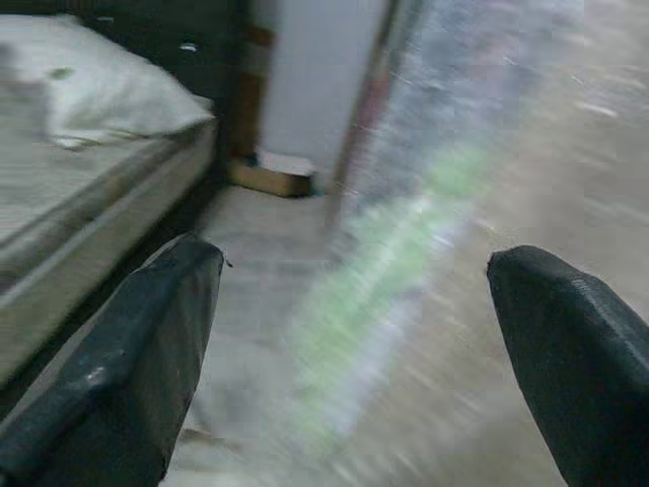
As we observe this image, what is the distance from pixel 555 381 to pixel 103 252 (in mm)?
911

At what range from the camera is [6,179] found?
0.770 meters

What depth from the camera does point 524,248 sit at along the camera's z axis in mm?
94

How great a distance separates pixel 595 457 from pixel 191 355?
0.071 meters

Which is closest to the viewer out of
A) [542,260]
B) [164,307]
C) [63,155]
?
[164,307]

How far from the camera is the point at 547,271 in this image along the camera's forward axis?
0.080 meters

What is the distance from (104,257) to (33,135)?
0.315m

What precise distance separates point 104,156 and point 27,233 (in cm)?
27.2

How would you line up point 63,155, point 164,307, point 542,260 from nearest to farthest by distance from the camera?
point 164,307 → point 542,260 → point 63,155

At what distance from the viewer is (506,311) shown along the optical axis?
0.094 meters

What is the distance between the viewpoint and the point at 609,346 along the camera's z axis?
62mm

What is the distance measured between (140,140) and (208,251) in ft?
3.308

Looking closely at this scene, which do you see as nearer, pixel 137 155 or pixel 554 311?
pixel 554 311

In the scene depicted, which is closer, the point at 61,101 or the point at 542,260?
the point at 542,260

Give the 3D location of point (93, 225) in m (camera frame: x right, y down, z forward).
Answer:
(-0.453, -0.027, 0.803)

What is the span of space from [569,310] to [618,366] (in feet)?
0.039

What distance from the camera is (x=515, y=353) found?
0.091m

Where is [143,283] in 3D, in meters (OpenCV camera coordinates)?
(-0.031, 0.007, 0.070)

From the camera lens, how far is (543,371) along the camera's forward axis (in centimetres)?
7.8

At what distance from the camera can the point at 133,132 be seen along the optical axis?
3.173 ft

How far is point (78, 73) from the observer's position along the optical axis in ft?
2.977

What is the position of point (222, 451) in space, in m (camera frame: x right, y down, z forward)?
(-0.205, 0.424, 0.821)

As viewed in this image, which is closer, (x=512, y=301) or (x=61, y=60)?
(x=512, y=301)
